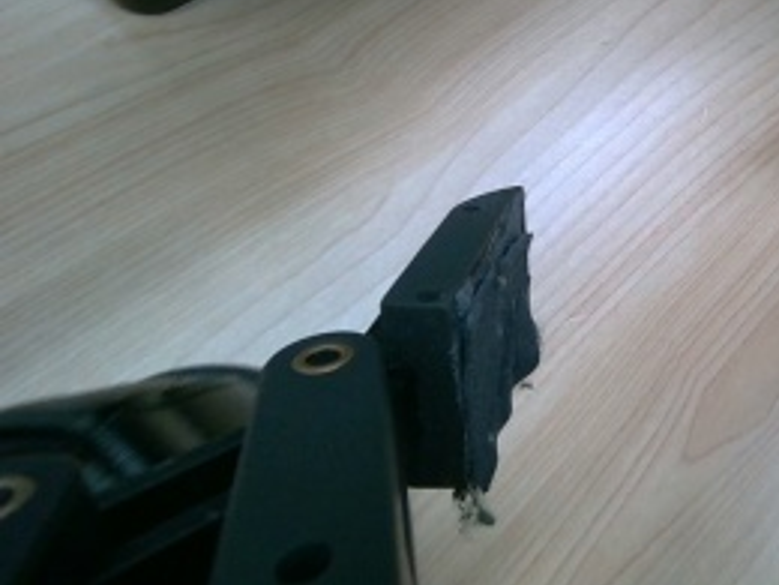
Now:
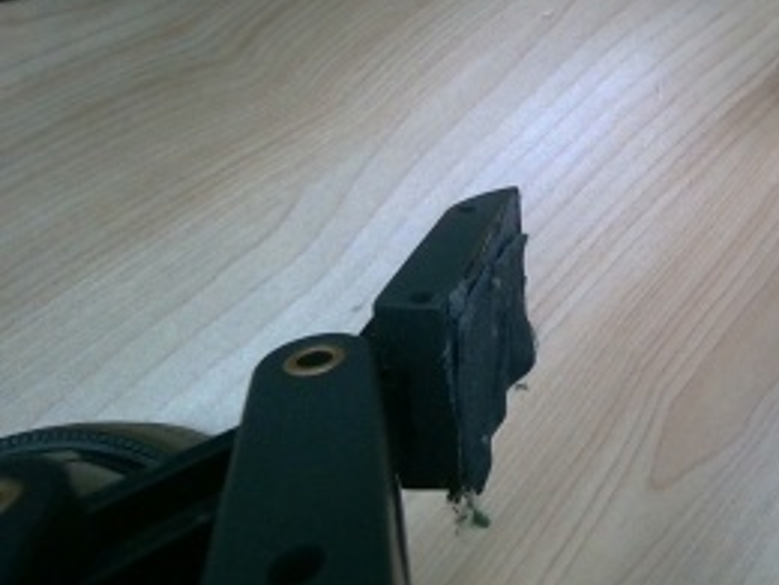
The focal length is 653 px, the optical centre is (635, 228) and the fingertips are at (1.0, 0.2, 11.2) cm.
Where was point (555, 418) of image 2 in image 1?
[603, 394]
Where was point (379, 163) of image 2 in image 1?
[459, 164]
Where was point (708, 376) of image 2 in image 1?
[738, 365]
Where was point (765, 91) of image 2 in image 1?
out of view
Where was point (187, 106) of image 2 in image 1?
[301, 108]
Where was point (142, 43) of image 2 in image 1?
[266, 53]
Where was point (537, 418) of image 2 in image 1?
[585, 395]
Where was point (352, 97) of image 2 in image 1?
[438, 105]
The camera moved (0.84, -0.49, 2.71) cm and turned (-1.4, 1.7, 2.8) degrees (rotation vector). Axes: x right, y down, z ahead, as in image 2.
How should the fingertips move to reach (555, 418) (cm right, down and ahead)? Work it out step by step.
In image 1: (603, 394)
Lens distortion: small
With the camera's turn undone = (603, 394) rotated by (1.4, -1.7, -2.8) degrees = (592, 379)
Parallax in y = 379 - 418 = -39 px
Pixels from centre = 379 - 228 = 151 px
Depth = (focal length * move down - pixels from centre * move ahead) / parallax = (653 * (-0.49) - 151 * 2.71) / (-39) = (-319.97 - 409.21) / (-39) = -729.18 / (-39) = 18.7 cm
Right of the camera = (x - centre x) * depth / focal length = (555 - 635) * 18.7 / 653 = -2.3 cm
Down from the camera = (y - centre y) * depth / focal length = (418 - 228) * 18.7 / 653 = 5.4 cm
From the fingertips = (right, down, depth) - fingertips = (-2.3, 5.4, 18.7) - (1.0, 0.2, 11.2) = (-3.3, 5.2, 7.5) cm
Would the fingertips close on that exact spot? no
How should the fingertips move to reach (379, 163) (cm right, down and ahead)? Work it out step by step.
In image 1: (459, 164)
Lens distortion: small
With the camera's turn undone = (459, 164) rotated by (1.4, -1.7, -2.8) degrees = (434, 156)
Parallax in x = 434 - 379 = 55 px
Pixels from centre = 434 - 635 = -201 px
Depth = (focal length * move right - pixels from centre * move ahead) / parallax = (653 * 0.84 - (-201) * 2.71) / 55 = (548.52 - (-544.71)) / 55 = 1093.23 / 55 = 19.9 cm
Right of the camera = (x - centre x) * depth / focal length = (379 - 635) * 19.9 / 653 = -7.8 cm
Down from the camera = (y - centre y) * depth / focal length = (163 - 228) * 19.9 / 653 = -2.0 cm
From the fingertips = (right, down, depth) - fingertips = (-7.8, -2.0, 19.9) - (1.0, 0.2, 11.2) = (-8.8, -2.2, 8.7) cm
Would the fingertips close on that exact spot? no
